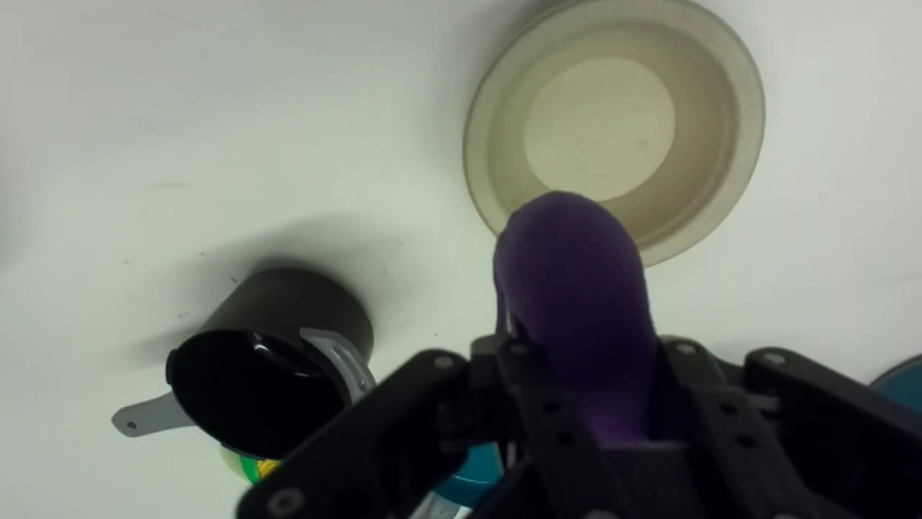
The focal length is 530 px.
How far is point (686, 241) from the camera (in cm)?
30.1
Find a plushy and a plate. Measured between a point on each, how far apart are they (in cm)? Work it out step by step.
Plushy: pixel (570, 266), depth ≈ 14.3 cm
Plate: pixel (598, 130), depth ≈ 31.4 cm
Gap across the image ≈ 9.5 cm
Depth gap = 31.4 − 14.3 = 17.1 cm
Total distance = √(gap across the image² + depth gap²) = √(9.5² + 17.1²) = 19.6 cm
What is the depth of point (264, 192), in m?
0.347
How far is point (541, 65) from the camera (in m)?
0.281
